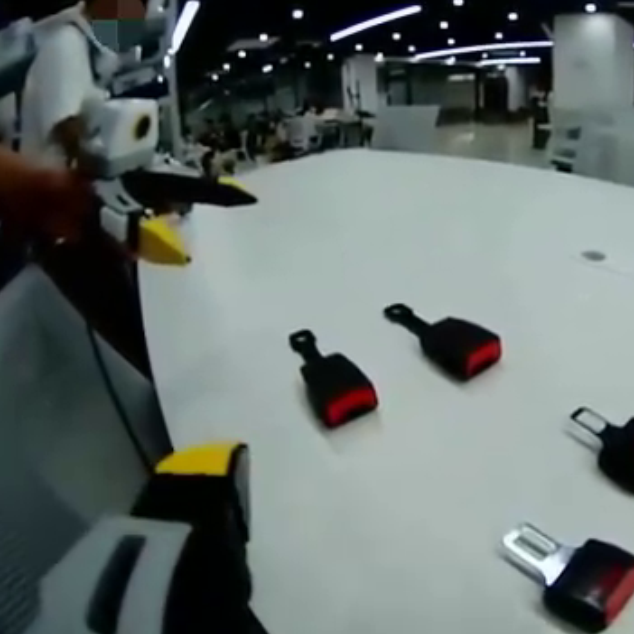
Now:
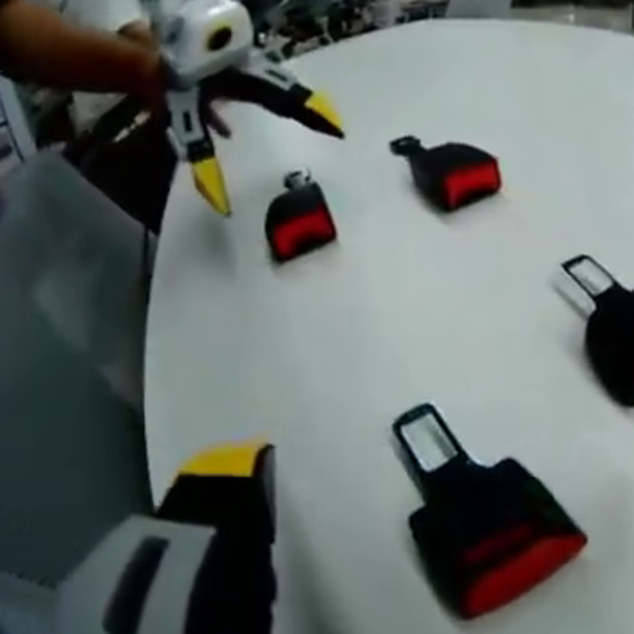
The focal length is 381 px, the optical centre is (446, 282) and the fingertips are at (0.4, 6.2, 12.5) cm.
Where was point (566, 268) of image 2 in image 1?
[573, 418]
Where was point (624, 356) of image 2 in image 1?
[629, 466]
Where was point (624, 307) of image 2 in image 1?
[621, 438]
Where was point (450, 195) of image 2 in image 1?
[467, 368]
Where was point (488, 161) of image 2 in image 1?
[493, 338]
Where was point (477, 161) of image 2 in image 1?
[484, 339]
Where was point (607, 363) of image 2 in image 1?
[618, 473]
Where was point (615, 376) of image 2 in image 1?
[624, 479]
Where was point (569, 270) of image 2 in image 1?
[576, 419]
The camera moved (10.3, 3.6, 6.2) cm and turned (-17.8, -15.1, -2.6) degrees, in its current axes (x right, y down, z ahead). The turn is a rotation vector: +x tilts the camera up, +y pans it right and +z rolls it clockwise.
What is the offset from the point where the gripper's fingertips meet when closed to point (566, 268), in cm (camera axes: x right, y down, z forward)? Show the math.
Match in image 1: (573, 418)
Lens distortion: too large to triangulate
Depth by eye ≈ 19.7 cm
Right of the camera ≈ 6.4 cm
Down from the camera ≈ -0.7 cm
Offset = (right, down, depth) - fingertips = (6.4, -0.7, 19.7) - (0.4, 6.2, 12.5) = (6.0, -6.9, 7.2) cm
Between the fingers? no
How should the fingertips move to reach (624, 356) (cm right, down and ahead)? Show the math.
Match in image 1: (629, 466)
Lens distortion: too large to triangulate
Depth by eye ≈ 14.5 cm
Right of the camera ≈ 7.4 cm
Down from the camera ≈ 3.1 cm
Offset = (right, down, depth) - fingertips = (7.4, 3.1, 14.5) - (0.4, 6.2, 12.5) = (7.0, -3.1, 2.0) cm
Between the fingers? no
